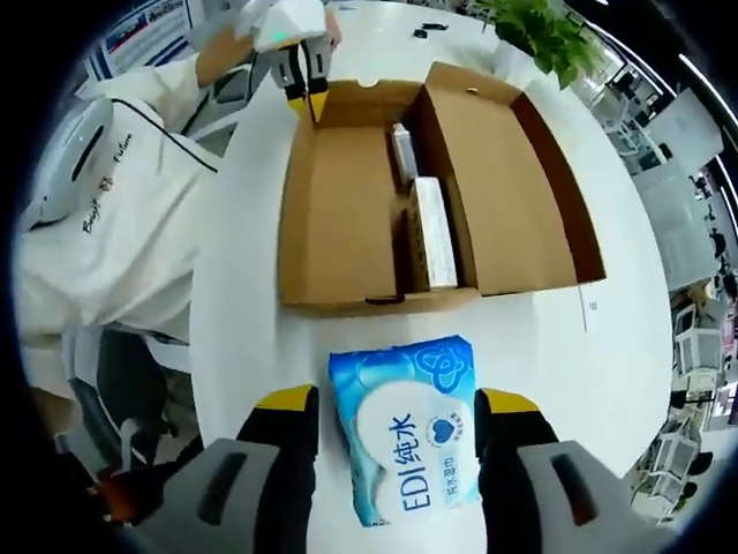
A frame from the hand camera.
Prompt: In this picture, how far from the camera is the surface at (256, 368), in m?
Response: ~0.226 meters

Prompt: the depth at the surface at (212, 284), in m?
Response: ~0.241 meters

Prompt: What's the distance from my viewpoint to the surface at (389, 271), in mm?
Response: ~271 millimeters

